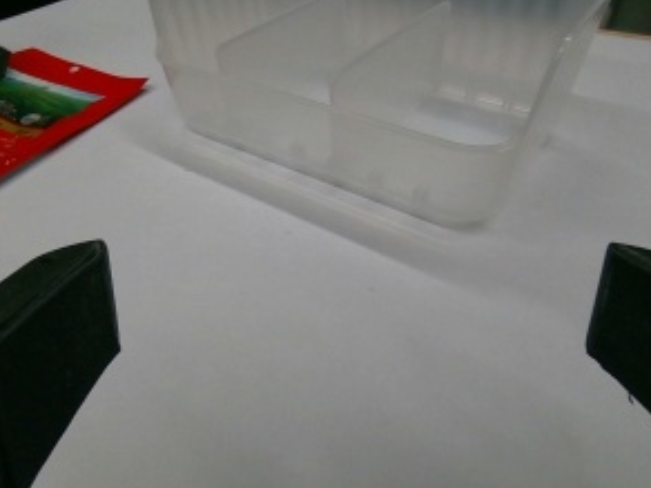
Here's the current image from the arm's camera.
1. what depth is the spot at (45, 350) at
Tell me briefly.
Measured from the camera, the spot at (45, 350) is 6.7 centimeters away.
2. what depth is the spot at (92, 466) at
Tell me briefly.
Measured from the camera, the spot at (92, 466) is 16.0 centimeters away.
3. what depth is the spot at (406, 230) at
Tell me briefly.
Measured from the camera, the spot at (406, 230) is 24.0 centimeters away.
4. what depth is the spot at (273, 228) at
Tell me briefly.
Measured from the camera, the spot at (273, 228) is 24.4 centimeters away.
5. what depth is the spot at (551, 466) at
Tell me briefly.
Measured from the camera, the spot at (551, 466) is 15.7 centimeters away.
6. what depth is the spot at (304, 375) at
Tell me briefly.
Measured from the camera, the spot at (304, 375) is 18.3 centimeters away.
